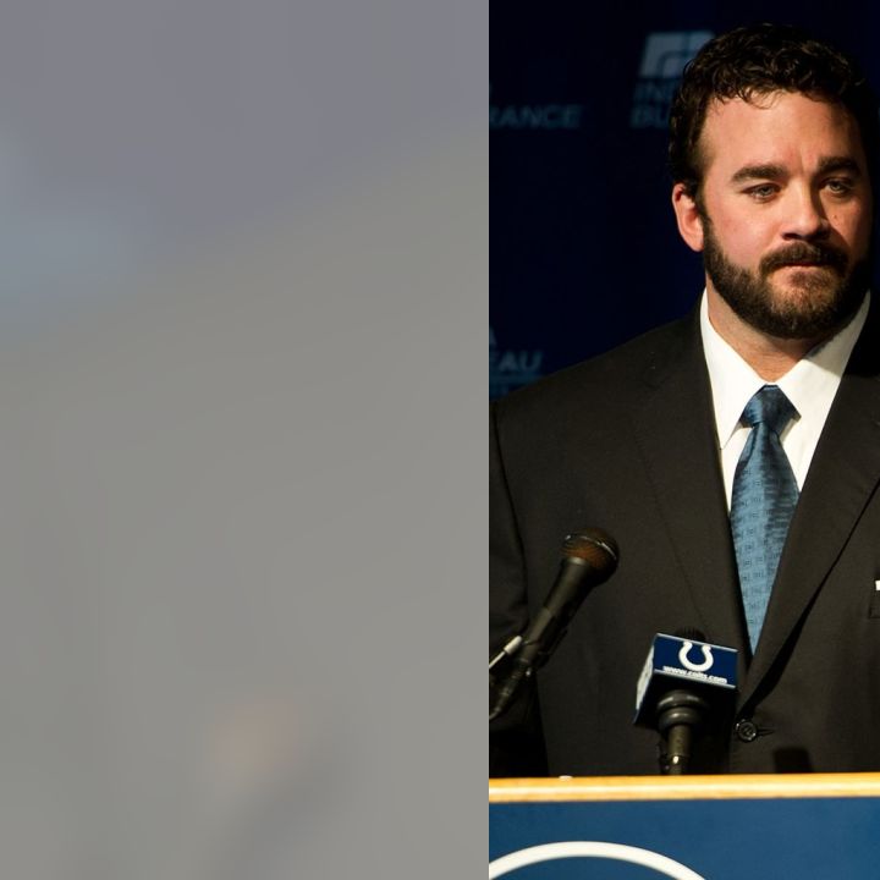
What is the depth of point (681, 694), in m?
4.765
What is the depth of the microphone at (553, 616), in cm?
471.5
